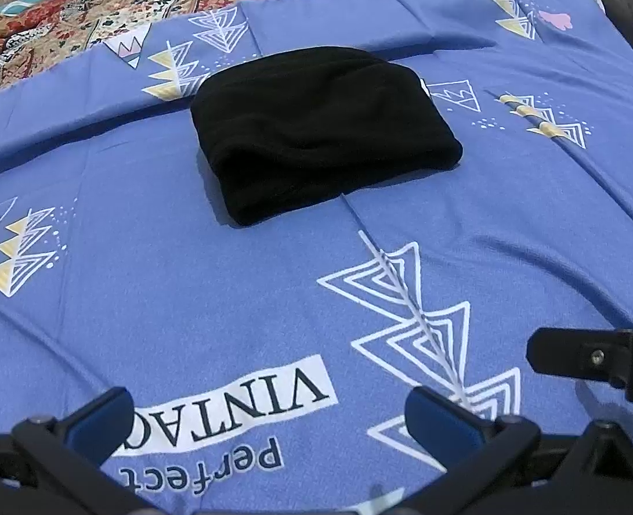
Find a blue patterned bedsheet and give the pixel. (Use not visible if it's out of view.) <177, 285>
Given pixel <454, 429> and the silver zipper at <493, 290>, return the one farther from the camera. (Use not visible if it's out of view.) not visible
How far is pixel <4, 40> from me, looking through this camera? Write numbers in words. six hundred twenty-one millimetres
